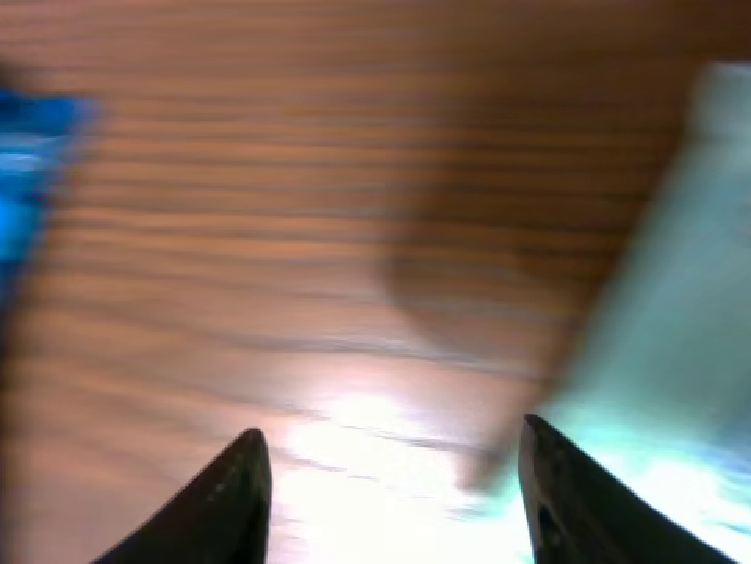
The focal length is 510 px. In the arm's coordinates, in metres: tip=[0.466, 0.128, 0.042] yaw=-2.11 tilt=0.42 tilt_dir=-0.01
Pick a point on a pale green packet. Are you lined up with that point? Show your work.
Pale green packet: at (723, 401)
Where the gripper would land: (419, 393)
Offset right in the picture ≈ 0.076 m
Offset up in the picture ≈ 0.004 m
Picture right, in the arm's axes = (cos(yaw), sin(yaw)) = (cos(-2.11), sin(-2.11)) = (-0.513, -0.858)
Picture up, in the arm's axes = (-sin(yaw), cos(yaw)) = (0.858, -0.513)
Move = offset right × picture right + offset up × picture up = 0.076 × (-0.513, -0.858) + 0.004 × (0.858, -0.513) = (-0.036, -0.067) m
Target = tip + move = (0.466, 0.128) + (-0.036, -0.067) = (0.430, 0.061) m
Distance to move = √((-0.036)² + (-0.067)²) = 0.076 m
Lined up (within 0.02 m)? 0.076 ≥ 0.02, so no
